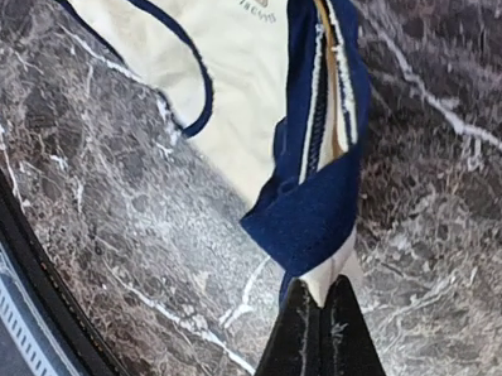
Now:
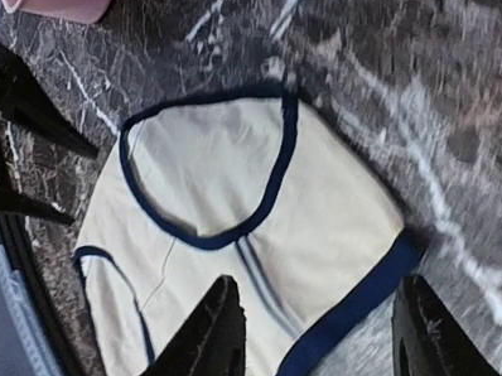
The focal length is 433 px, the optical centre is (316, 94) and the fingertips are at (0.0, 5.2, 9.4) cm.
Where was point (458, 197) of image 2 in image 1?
[415, 58]
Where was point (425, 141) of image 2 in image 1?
[389, 29]
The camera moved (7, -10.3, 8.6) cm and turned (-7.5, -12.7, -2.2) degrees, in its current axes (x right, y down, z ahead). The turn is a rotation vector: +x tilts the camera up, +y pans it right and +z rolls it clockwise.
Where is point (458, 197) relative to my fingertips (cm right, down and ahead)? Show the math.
Match in image 1: (415, 58)
Lens distortion: large, but it mostly cancels out here
With the camera's turn undone = (415, 58) rotated by (7.5, 12.7, 2.2) degrees = (529, 1)
Disparity in y = 1 - 197 = -196 px
Pixels from centre = 1 - 94 = -93 px
Depth = (focal length * move down - pixels from centre * move ahead) / disparity = (433 * (-10.3) - (-93) * 8.6) / (-196) = (-4459.9 - (-799.8)) / (-196) = -3660.1 / (-196) = 18.7 cm
Right of the camera ≈ 6.5 cm
Down from the camera ≈ 4.7 cm
Offset = (right, down, depth) - fingertips = (6.5, 4.7, 18.7) - (0.0, 5.2, 9.4) = (6.5, -0.5, 9.3) cm
Would closing now pinch that exact spot? no
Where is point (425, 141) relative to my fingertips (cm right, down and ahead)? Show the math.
Match in image 1: (389, 29)
Lens distortion: small
With the camera's turn undone = (389, 29) rotated by (7.5, 12.7, 2.2) degrees = (501, -32)
Disparity in y = -32 - 141 = -173 px
Pixels from centre = -32 - 94 = -126 px
Depth = (focal length * move down - pixels from centre * move ahead) / disparity = (433 * (-10.3) - (-126) * 8.6) / (-173) = (-4459.9 - (-1083.6)) / (-173) = -3376.3 / (-173) = 19.5 cm
Right of the camera ≈ 5.1 cm
Down from the camera ≈ 2.2 cm
Offset = (right, down, depth) - fingertips = (5.1, 2.2, 19.5) - (0.0, 5.2, 9.4) = (5.1, -3.0, 10.1) cm
Would closing now pinch that exact spot? no
